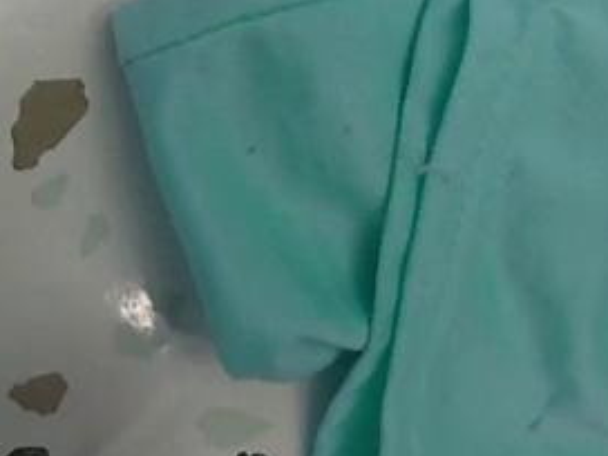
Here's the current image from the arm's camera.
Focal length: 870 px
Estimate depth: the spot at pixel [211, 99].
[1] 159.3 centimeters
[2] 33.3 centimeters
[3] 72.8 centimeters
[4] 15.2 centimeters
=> 4
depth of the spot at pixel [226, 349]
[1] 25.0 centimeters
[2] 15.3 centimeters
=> 2
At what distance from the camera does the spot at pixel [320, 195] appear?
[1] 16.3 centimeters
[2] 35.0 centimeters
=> 1
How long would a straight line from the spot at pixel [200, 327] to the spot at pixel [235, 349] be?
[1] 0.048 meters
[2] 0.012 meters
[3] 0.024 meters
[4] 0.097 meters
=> 3
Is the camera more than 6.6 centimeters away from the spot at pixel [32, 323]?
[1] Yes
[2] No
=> 1
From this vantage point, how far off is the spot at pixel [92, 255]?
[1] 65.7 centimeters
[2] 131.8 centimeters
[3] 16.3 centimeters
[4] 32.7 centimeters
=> 3
